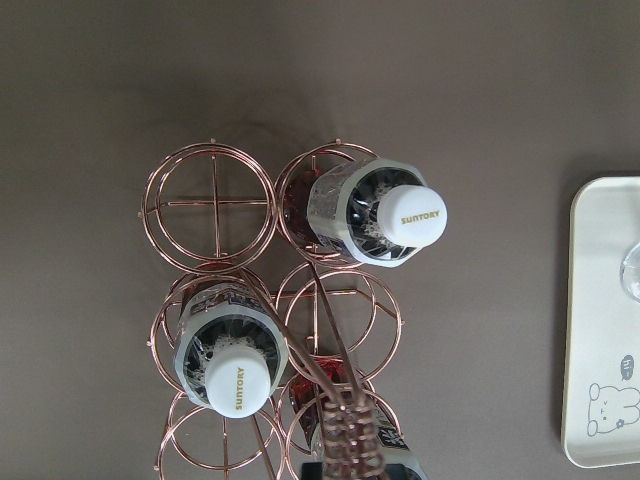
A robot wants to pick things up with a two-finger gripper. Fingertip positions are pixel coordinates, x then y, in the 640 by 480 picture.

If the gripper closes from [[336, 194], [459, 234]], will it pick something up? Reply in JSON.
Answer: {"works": true}

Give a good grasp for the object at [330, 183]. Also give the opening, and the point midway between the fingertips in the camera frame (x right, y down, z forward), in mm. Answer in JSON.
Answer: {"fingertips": [[348, 258], [439, 166]], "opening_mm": 77, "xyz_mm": [44, -18, 276]}

